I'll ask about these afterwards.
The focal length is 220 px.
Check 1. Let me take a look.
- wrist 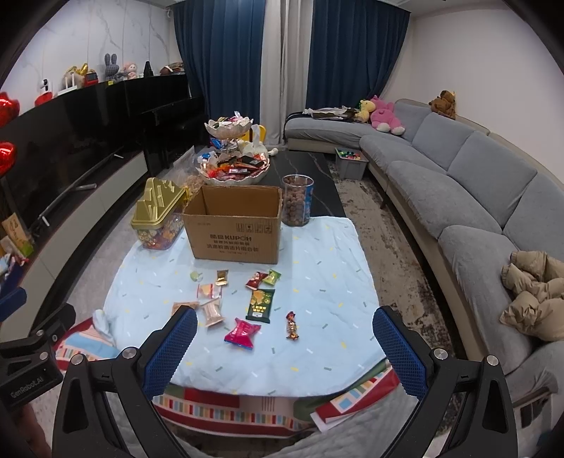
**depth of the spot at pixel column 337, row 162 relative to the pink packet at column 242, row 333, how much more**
~58.9 inches

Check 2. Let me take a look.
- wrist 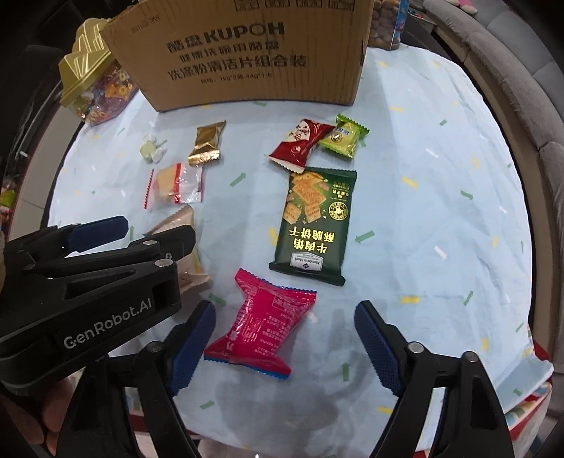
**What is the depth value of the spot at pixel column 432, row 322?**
~5.2 inches

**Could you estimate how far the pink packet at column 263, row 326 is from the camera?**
~4.6 inches

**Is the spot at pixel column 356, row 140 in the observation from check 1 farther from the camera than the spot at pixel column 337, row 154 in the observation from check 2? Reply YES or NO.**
YES

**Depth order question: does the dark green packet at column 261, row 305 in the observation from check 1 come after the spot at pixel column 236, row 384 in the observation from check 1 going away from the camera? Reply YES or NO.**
YES

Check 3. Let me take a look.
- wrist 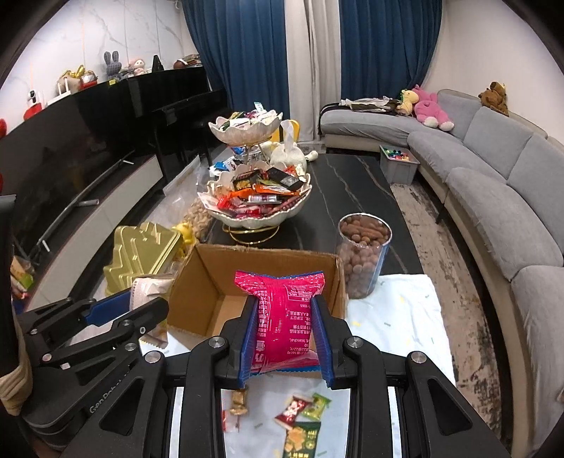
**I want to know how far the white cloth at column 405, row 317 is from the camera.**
~14.2 inches

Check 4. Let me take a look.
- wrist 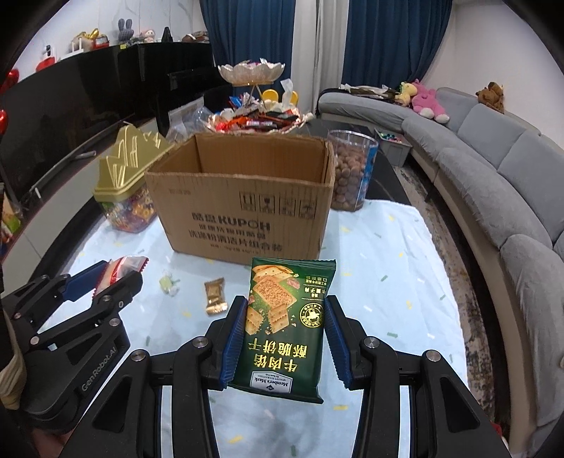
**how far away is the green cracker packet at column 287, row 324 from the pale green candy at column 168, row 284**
~9.4 inches

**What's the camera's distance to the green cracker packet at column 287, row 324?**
~4.3 inches

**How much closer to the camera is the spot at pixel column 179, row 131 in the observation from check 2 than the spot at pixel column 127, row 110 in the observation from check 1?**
42.4 inches

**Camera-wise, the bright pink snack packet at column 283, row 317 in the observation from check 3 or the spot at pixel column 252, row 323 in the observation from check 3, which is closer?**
the spot at pixel column 252, row 323 in the observation from check 3

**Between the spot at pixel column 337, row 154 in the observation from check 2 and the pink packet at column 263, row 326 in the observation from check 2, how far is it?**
~5.7 inches

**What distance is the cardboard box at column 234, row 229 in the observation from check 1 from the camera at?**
~19.3 inches

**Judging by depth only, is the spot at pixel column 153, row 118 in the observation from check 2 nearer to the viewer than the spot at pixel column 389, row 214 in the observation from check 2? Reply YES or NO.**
NO

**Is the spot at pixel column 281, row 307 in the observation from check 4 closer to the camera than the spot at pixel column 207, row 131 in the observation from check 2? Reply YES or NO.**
YES

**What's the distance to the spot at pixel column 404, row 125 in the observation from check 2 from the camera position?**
~6.7 inches

